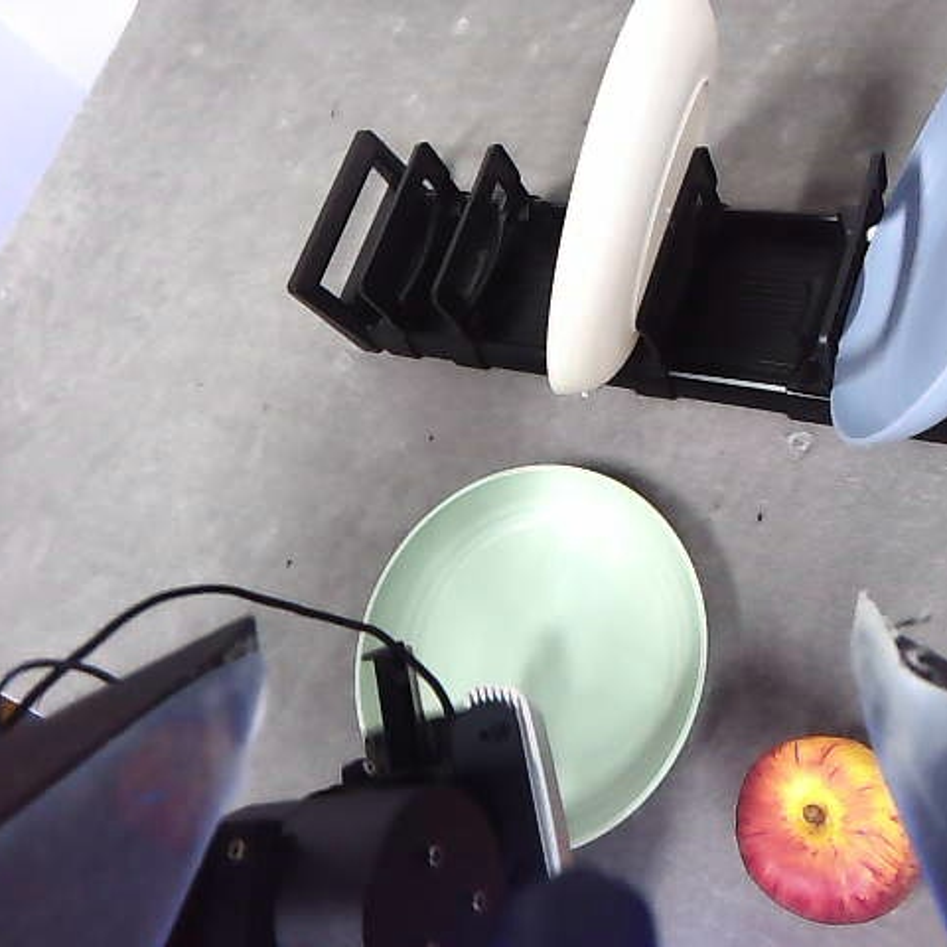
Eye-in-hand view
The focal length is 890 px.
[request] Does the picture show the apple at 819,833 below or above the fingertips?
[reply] below
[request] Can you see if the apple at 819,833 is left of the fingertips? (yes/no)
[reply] no
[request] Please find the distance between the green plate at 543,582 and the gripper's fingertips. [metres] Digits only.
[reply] 0.360
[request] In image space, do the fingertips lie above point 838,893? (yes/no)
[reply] yes
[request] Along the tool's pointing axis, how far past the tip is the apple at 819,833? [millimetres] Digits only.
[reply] 152
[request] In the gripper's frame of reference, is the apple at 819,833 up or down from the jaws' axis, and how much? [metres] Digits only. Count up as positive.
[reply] -0.180
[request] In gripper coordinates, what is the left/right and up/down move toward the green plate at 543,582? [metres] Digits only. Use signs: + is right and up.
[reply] (-0.012, -0.164)
